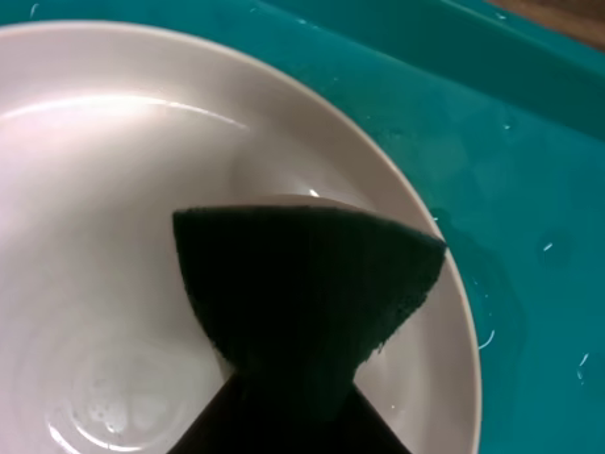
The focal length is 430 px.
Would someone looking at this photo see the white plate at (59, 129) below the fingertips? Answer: no
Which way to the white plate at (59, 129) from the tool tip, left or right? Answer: left
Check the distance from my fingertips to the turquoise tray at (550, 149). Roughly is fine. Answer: ~11 cm
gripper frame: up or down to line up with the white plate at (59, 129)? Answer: up
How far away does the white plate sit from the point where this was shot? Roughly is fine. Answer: ~12 cm
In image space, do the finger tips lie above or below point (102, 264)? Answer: below
